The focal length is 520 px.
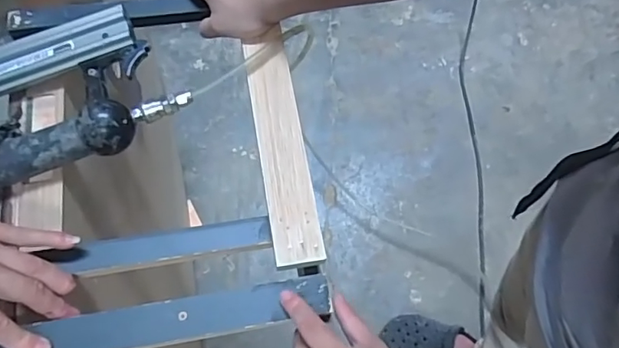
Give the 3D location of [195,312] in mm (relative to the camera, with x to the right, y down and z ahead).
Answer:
(-98, 120, 456)

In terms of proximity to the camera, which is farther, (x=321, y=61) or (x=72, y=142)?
(x=321, y=61)

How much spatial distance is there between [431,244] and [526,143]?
1.284ft

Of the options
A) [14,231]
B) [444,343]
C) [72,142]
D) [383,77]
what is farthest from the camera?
[383,77]

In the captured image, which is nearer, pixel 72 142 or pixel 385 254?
pixel 72 142

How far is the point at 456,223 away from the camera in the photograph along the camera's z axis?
4.271 feet

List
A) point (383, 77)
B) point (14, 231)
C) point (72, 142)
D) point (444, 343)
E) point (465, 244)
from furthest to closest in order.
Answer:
1. point (383, 77)
2. point (465, 244)
3. point (444, 343)
4. point (72, 142)
5. point (14, 231)

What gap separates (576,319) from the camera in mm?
439

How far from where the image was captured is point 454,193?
4.379 ft

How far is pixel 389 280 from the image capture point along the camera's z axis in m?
1.273

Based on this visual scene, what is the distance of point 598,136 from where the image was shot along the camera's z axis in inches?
54.88

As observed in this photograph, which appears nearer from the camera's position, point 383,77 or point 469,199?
point 469,199

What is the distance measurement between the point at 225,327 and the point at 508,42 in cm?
134.9

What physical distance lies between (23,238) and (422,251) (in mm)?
1016

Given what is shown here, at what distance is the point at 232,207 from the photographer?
1.333m

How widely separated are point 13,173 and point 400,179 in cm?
101.6

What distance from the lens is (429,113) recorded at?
1425mm

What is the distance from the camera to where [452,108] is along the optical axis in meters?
1.423

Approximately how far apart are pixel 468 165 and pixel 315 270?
3.219 ft

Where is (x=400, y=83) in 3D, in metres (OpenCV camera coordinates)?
(0.257, -0.254, 1.468)

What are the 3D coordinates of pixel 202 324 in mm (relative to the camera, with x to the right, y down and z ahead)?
(-91, 129, 452)

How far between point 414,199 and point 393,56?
0.434 meters

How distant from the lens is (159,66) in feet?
4.761
